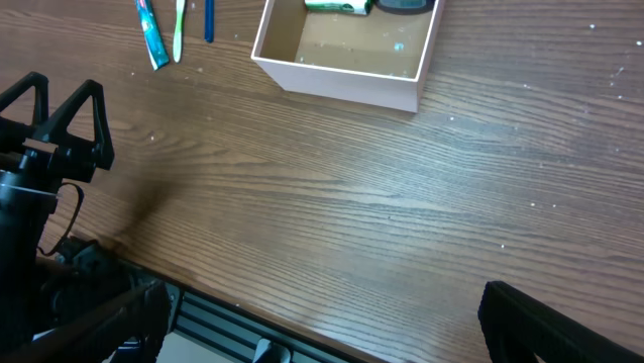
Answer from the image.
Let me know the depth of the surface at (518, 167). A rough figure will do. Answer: Along the camera's viewing axis, the surface at (518, 167) is 0.37 m out.
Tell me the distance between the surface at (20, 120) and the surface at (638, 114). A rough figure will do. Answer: The distance from the surface at (20, 120) to the surface at (638, 114) is 0.94 m.
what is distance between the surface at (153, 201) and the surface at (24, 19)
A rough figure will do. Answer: Measured in 3D, the distance from the surface at (153, 201) to the surface at (24, 19) is 0.50 m.
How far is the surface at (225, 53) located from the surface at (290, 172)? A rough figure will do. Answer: The surface at (290, 172) lies at a distance from the surface at (225, 53) of about 0.22 m.
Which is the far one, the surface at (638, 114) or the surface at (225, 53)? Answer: Of the surface at (638, 114) and the surface at (225, 53), the one farther from the camera is the surface at (225, 53).
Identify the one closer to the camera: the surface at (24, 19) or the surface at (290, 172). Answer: Comparing how far the surface at (24, 19) and the surface at (290, 172) are from the camera, the nearer is the surface at (290, 172).
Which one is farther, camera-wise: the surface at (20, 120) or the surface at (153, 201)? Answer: Of the surface at (20, 120) and the surface at (153, 201), the one farther from the camera is the surface at (20, 120).
